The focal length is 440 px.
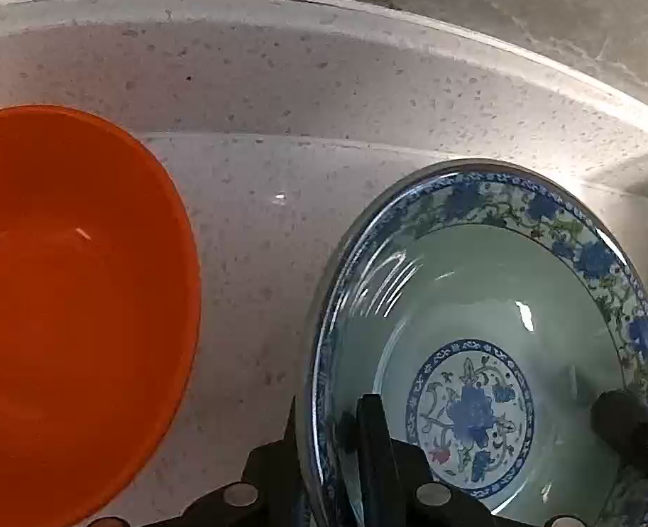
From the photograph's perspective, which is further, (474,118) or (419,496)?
(474,118)

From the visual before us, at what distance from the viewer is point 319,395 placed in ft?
0.31

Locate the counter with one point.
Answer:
[243,241]

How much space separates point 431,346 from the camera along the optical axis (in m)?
0.15

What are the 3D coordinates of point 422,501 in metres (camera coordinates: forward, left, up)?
(0.070, -0.018, -0.043)

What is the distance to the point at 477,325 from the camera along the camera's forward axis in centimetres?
15.8

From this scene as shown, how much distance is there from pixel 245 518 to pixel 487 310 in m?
0.12

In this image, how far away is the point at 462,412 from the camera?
144mm

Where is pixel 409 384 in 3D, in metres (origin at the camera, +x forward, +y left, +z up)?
(0.142, -0.029, -0.041)

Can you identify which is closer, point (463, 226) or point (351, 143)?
point (463, 226)

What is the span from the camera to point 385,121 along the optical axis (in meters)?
0.20

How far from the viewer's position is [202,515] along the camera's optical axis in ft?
0.22

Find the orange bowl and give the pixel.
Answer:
[16,319]

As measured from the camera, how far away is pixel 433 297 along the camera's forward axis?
0.15 m

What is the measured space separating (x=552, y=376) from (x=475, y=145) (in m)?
0.13

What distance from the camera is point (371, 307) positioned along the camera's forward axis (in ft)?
0.46

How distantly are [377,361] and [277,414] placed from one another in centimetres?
4.4

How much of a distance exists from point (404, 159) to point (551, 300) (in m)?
0.10

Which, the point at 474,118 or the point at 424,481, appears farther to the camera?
the point at 474,118
